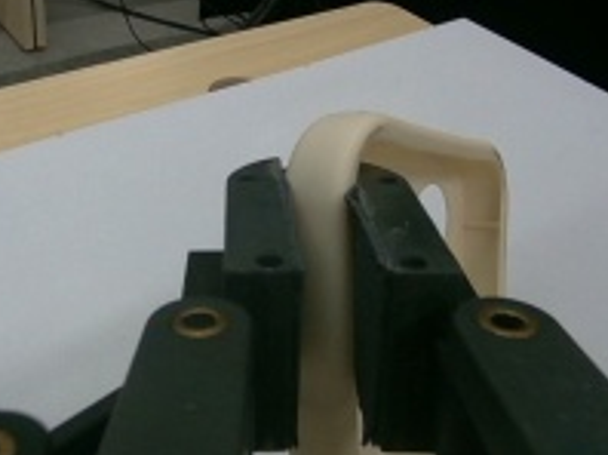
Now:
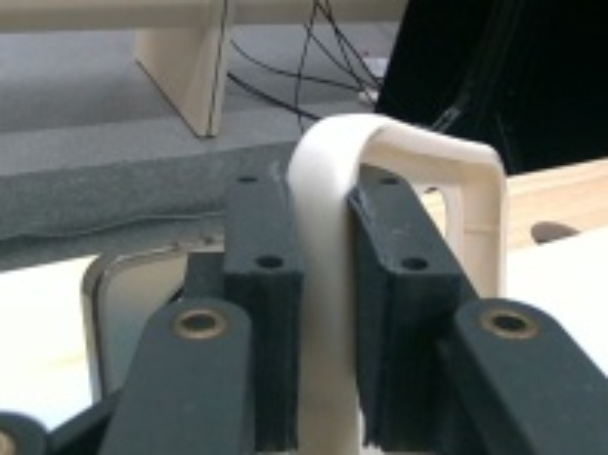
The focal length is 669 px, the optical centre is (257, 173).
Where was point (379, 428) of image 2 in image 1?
on the gripper
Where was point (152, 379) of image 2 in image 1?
on the gripper
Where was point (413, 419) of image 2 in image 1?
on the gripper
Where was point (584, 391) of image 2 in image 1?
on the gripper
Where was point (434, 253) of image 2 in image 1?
on the gripper
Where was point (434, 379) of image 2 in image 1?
on the gripper
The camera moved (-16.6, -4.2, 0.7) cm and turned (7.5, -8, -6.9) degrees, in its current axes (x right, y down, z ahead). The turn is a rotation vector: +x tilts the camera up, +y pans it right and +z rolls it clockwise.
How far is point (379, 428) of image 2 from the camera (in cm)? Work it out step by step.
Same point in image 1: it moves with the camera, so can't triangulate
Estimated depth ≈ 8.3 cm
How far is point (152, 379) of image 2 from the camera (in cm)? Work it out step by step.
Same point in image 1: it moves with the camera, so can't triangulate
Estimated depth ≈ 6.2 cm
